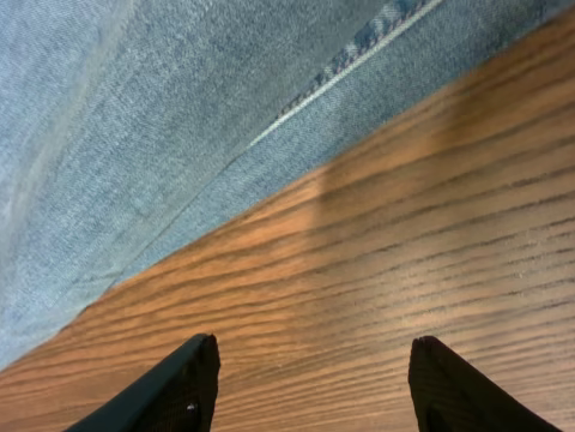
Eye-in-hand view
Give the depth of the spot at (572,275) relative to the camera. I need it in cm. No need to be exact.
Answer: It's about 12 cm away.
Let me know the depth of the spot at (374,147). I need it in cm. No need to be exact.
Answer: Roughly 13 cm.
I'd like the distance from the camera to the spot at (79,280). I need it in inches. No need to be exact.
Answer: It's 9 in away.
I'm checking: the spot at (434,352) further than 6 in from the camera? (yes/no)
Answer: No
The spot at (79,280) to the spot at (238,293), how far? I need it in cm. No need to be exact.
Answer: Around 10 cm, point to point.
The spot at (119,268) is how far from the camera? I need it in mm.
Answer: 201 mm, roughly.
